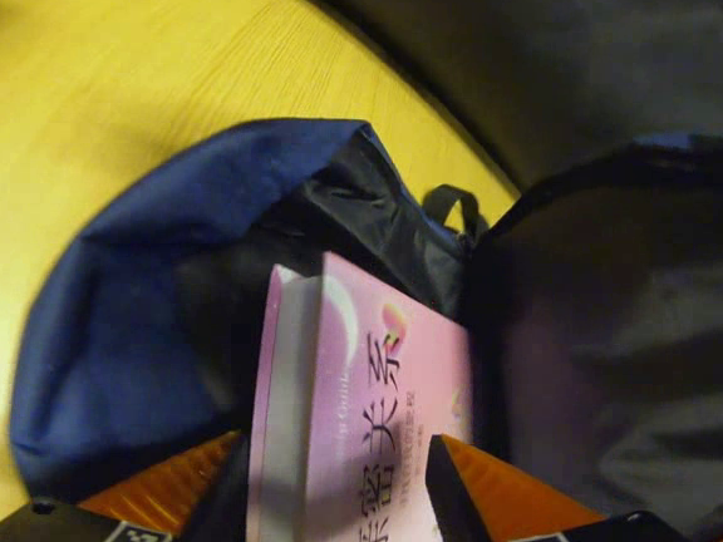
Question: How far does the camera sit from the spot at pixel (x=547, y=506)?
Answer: Depth: 0.080 metres.

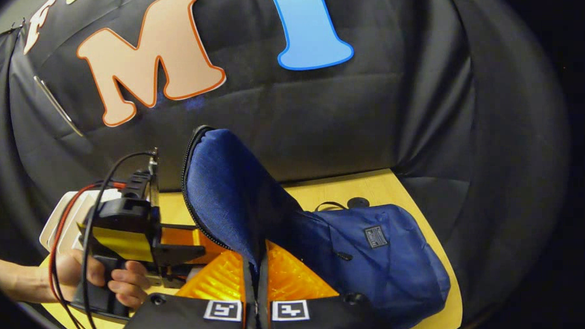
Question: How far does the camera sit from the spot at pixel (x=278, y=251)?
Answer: Depth: 0.124 metres.

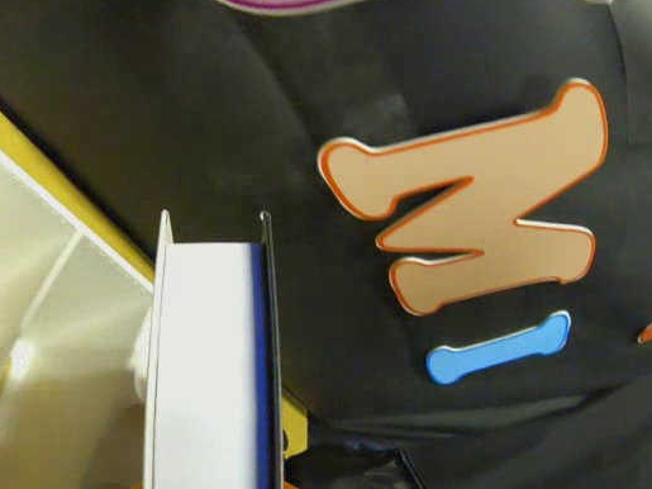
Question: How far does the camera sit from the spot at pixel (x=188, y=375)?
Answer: Depth: 0.103 metres.

